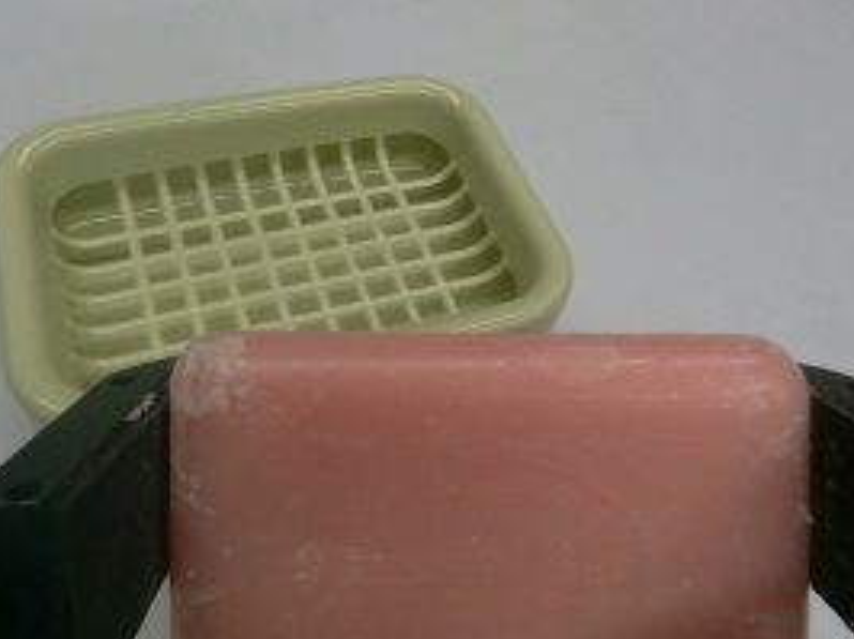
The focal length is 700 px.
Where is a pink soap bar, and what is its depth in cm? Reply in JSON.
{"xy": [489, 557], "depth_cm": 7.4}
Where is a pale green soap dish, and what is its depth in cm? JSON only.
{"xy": [325, 207], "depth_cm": 18.1}
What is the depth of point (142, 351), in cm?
15.3
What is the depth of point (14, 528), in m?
0.061
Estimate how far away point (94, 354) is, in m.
0.149
